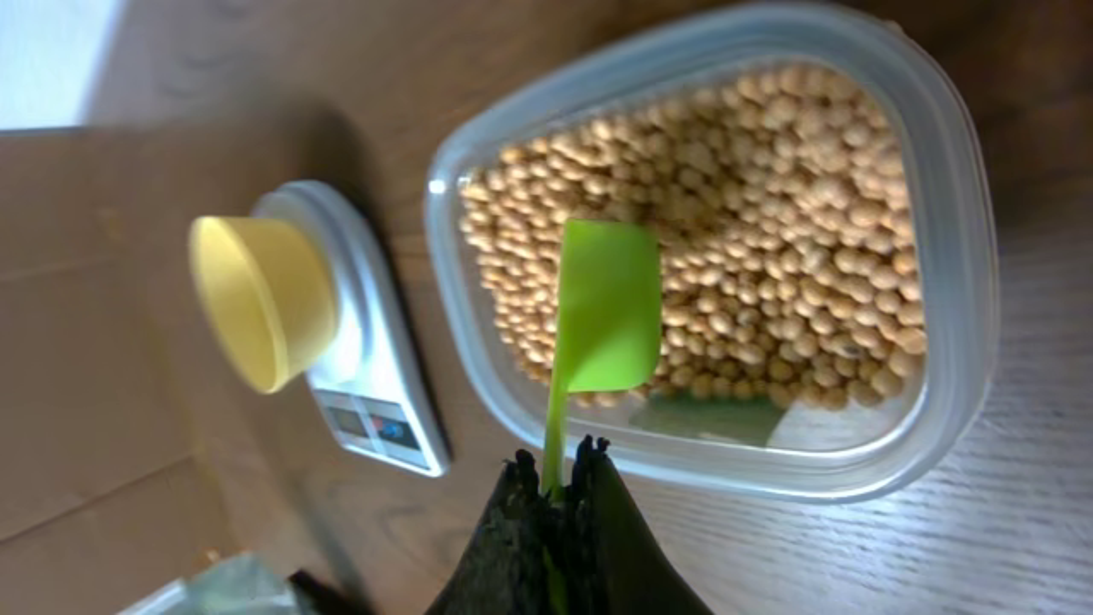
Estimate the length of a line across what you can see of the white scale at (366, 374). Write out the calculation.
Real span ≈ 21.8 cm
Edge pixels: (302, 181), (393, 464)
Apparent span = √((393 − 302)² + (464 − 181)²) = 297 px
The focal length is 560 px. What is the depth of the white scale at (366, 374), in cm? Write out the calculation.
Depth = focal length × real span / apparent span = 560 × 21.8 / 297 = 41.1 cm
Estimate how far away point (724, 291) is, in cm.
16.3
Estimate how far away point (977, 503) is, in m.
0.175
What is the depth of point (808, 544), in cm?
22.1
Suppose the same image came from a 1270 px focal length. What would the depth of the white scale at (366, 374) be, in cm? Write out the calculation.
Depth = focal length × real span / apparent span = 1270 × 21.8 / 297 = 93.2 cm
